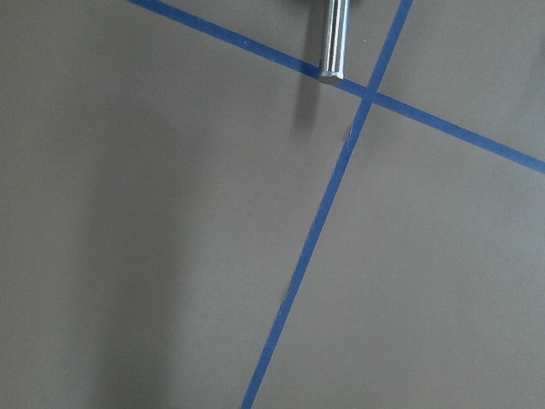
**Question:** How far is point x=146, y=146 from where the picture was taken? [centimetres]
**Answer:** 33.9

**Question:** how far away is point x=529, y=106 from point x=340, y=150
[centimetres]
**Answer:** 18.5

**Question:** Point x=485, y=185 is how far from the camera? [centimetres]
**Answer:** 37.1

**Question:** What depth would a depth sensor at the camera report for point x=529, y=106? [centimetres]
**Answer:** 36.8

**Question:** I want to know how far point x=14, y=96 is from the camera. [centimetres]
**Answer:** 32.5

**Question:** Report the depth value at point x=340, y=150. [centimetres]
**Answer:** 35.5

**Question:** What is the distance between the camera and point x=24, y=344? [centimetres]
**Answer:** 34.5

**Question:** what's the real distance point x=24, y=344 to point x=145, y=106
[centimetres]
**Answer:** 23.4

